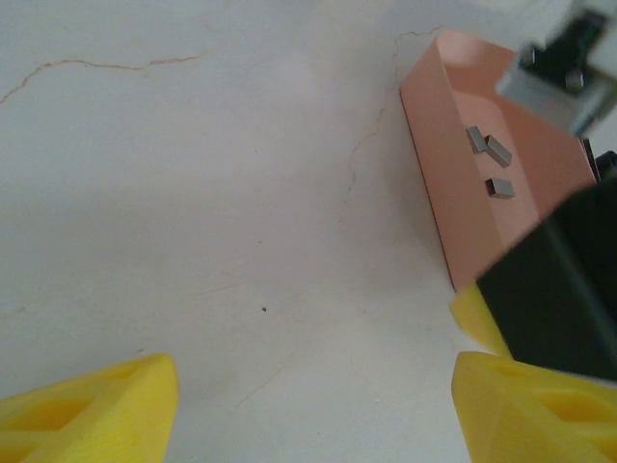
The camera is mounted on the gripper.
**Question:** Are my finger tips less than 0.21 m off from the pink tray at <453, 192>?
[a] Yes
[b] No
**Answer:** a

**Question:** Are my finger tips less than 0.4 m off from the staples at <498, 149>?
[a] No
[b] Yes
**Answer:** b

